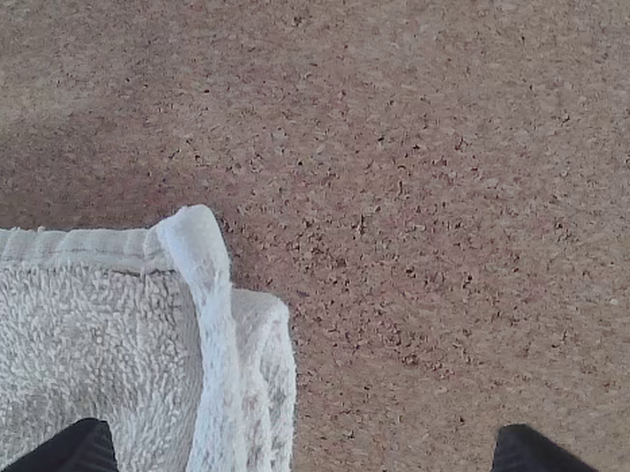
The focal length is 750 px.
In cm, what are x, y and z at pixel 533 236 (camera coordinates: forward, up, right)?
(15.0, 0.0, 4.6)

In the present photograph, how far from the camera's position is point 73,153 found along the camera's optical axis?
16.8cm

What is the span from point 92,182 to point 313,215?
53 millimetres

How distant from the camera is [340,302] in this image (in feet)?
0.520

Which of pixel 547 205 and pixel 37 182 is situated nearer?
pixel 547 205

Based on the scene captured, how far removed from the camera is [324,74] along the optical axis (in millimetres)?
156

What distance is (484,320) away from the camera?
0.502 feet

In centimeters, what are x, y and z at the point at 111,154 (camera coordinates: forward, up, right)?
(16.6, 1.9, -4.7)

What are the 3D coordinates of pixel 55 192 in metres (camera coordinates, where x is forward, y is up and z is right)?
(0.170, 0.011, -0.062)

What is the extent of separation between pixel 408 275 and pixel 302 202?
0.089 feet

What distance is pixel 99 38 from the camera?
0.166m

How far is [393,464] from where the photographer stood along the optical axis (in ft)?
0.518

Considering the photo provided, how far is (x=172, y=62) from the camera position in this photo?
163 mm

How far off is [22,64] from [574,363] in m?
0.149

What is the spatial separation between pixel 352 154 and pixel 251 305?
1.49 inches

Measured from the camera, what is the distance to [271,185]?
0.524ft

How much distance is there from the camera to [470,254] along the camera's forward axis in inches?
6.02

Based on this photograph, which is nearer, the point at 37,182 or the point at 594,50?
the point at 594,50

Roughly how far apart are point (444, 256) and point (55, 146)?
0.310 feet
